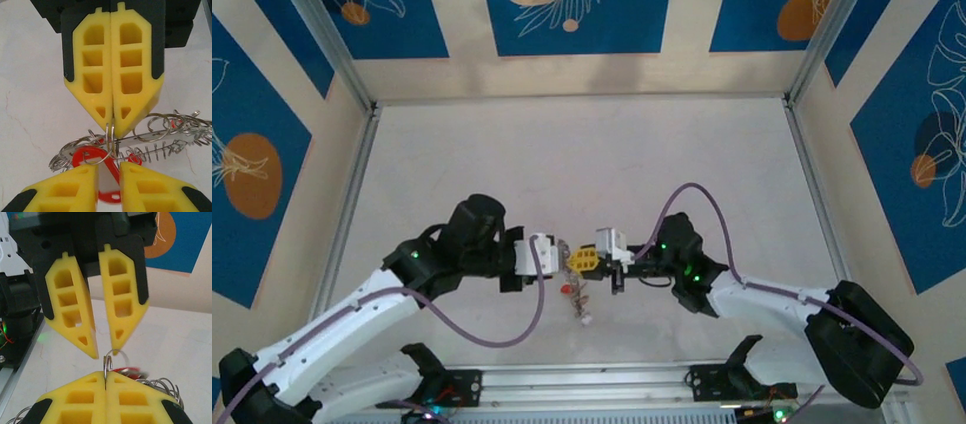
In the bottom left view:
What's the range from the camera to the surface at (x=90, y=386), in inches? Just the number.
2.9
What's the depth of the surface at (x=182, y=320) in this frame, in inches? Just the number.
23.6
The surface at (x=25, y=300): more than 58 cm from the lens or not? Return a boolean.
False
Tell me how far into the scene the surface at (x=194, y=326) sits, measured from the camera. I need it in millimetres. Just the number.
576
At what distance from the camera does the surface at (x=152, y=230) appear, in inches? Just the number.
4.8
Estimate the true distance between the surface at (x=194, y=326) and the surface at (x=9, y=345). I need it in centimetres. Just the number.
54.4
